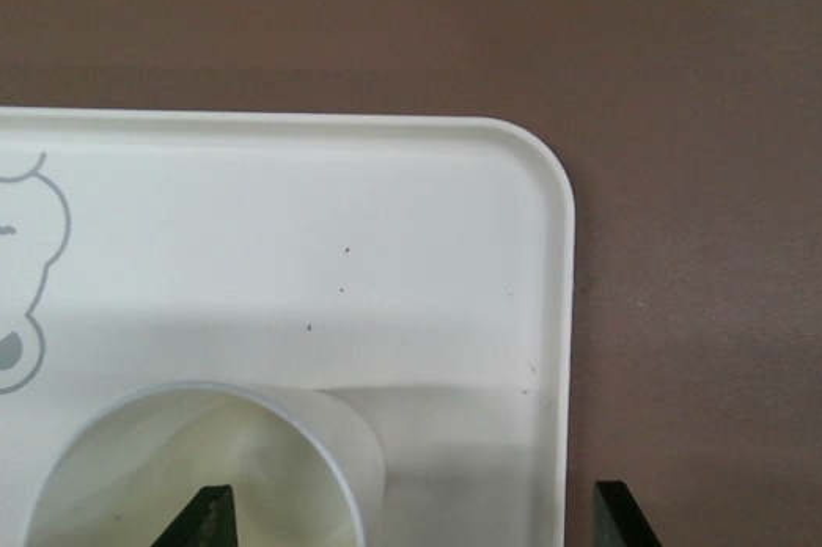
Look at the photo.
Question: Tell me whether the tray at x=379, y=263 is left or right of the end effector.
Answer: I'd say left.

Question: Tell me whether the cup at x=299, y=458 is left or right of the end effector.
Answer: I'd say left.

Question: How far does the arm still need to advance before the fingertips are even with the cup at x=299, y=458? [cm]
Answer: That'd be 4.7cm.

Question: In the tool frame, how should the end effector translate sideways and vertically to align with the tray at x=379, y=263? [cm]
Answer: Move 1.5cm to the left and 5.7cm up.

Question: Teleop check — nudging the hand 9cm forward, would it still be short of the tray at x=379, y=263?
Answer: no

